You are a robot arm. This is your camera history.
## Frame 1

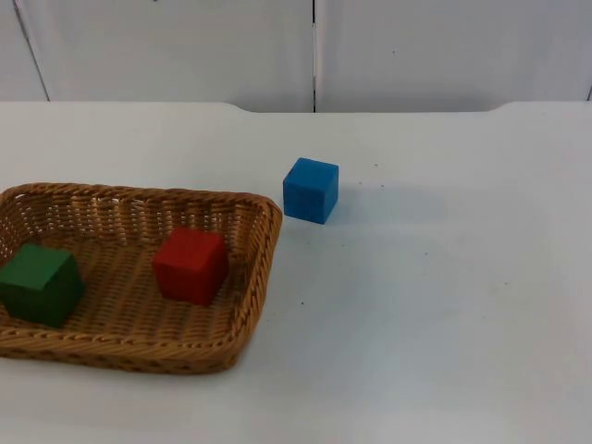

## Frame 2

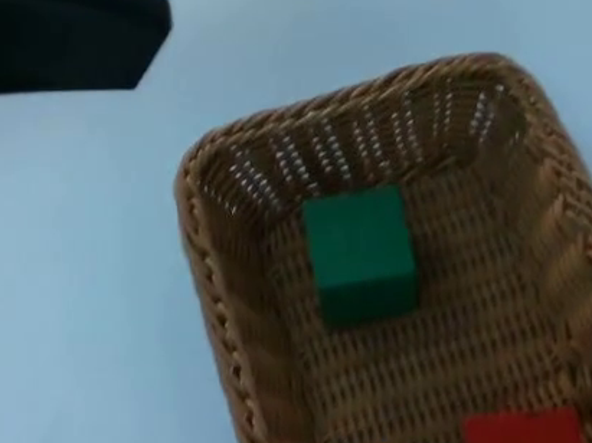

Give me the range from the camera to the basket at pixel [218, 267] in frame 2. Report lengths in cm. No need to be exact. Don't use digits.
Forty-two centimetres
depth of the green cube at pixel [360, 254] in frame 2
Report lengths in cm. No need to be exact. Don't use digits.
Forty-two centimetres
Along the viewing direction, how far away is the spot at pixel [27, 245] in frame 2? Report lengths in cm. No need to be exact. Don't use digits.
Fifty-two centimetres
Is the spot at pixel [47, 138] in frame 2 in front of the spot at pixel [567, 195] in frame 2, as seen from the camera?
No
